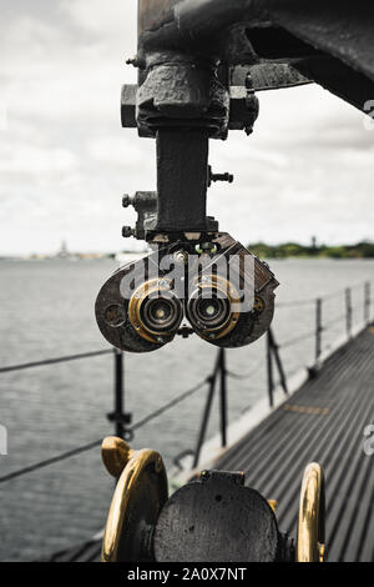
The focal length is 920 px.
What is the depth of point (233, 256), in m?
1.074
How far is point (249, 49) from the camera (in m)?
1.069
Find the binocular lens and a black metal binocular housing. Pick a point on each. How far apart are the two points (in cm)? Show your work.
Binocular lens: pixel (161, 314), depth ≈ 107.2 cm
Black metal binocular housing: pixel (188, 295), depth ≈ 108.6 cm
Gap in the image plane ≈ 3.9 cm
Depth gap = 108.6 - 107.2 = 1.4 cm
Distance = √(gap in the image plane² + depth gap²) = √(3.9² + 1.4²) = 4.1 cm
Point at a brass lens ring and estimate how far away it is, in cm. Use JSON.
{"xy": [156, 311], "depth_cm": 107.3}
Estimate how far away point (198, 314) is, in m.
1.063
